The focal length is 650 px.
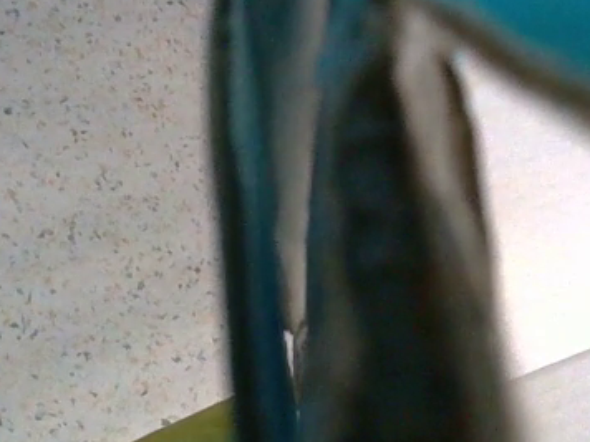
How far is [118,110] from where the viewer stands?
0.943ft

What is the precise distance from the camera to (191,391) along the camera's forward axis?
0.28 m

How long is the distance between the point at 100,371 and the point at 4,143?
99 millimetres

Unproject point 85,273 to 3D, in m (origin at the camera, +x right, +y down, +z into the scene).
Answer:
(-0.086, 0.021, 0.264)

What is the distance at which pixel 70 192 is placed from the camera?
0.27 metres

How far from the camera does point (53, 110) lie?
0.880ft

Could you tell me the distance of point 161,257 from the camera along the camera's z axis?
0.943 feet

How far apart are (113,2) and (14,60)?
0.06 meters

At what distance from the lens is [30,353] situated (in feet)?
0.80

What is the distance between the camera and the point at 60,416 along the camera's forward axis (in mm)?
247

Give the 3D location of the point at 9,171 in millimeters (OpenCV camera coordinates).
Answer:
(-112, -20, 252)

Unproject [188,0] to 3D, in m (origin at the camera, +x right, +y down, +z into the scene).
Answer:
(-0.055, -0.113, 0.324)

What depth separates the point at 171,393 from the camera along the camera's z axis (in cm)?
27.8

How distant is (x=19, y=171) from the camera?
0.836 ft

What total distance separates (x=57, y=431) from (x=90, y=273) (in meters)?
0.06

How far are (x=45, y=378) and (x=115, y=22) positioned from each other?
16.0cm
